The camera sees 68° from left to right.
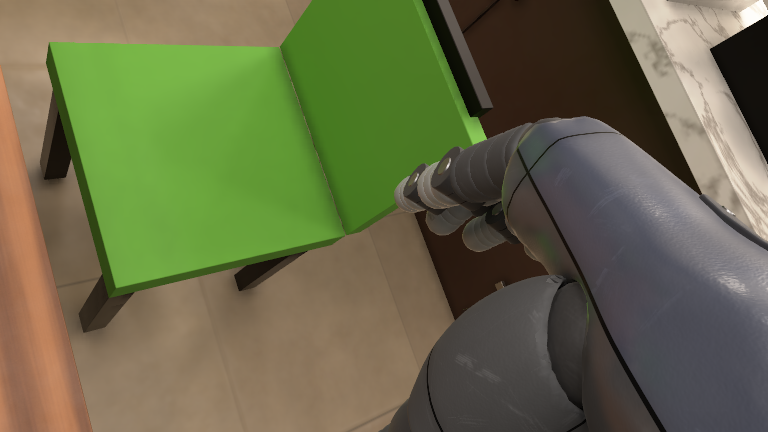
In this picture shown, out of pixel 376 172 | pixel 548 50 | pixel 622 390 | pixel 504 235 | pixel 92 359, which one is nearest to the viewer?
pixel 622 390

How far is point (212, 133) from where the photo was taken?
115.9cm

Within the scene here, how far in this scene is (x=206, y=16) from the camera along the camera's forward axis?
1867 millimetres

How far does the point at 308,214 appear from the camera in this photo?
121.7 centimetres

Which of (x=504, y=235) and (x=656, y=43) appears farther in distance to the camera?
(x=656, y=43)

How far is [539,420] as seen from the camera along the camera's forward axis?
96 mm

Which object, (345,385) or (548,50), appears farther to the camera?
(345,385)

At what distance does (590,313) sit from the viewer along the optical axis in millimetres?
89

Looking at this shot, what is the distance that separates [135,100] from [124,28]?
0.746m

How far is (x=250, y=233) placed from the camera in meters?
1.127

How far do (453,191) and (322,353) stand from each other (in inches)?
61.46

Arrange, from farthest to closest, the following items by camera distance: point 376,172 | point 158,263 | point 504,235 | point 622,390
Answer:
1. point 376,172
2. point 158,263
3. point 504,235
4. point 622,390

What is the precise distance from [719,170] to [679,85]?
190mm

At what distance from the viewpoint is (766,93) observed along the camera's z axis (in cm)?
122.9

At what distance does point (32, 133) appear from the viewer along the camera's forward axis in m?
1.444

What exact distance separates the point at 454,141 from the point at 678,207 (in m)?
0.869

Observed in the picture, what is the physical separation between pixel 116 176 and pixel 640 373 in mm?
1081

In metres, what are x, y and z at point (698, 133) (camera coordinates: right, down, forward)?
(0.635, -0.167, 1.143)

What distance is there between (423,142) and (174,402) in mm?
926

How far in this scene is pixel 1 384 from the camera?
606 millimetres

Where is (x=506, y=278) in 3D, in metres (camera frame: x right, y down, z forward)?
(0.385, 0.196, 1.777)

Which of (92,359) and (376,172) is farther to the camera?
(92,359)

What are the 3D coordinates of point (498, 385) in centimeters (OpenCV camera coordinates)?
(2.0, 2.9, 9.8)
